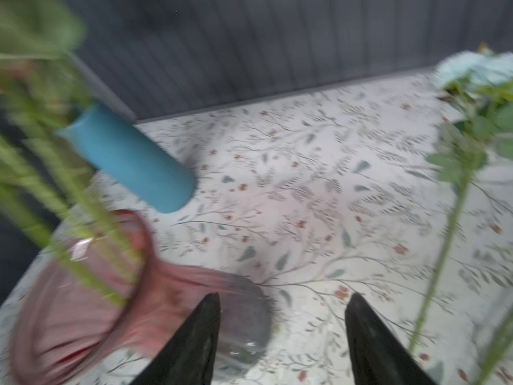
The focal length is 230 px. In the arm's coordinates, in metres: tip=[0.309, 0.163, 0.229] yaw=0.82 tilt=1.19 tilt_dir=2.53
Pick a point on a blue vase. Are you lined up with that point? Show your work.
Blue vase: at (101, 135)
Going straight down, the gripper lands at: (345, 351)
Error right in the image: about -0.279 m
Error up in the image: about 0.230 m
Image right, in the arm's axes = (cos(yaw), sin(yaw)) = (cos(0.82), sin(0.82)) = (0.682, 0.731)
Image up, in the arm's axes = (-sin(yaw), cos(yaw)) = (-0.731, 0.682)
Move = error right * image right + error up * image up = -0.279 * (0.682, 0.731) + 0.230 * (-0.731, 0.682) = (-0.358, -0.047) m
Target = tip + move = (0.309, 0.163) + (-0.358, -0.047) = (-0.049, 0.116) m
Length of the move = sqrt((-0.358)^2 + (-0.047)^2) = 0.361 m
Lined up (within 0.02 m)? 0.361 >= 0.02, so no
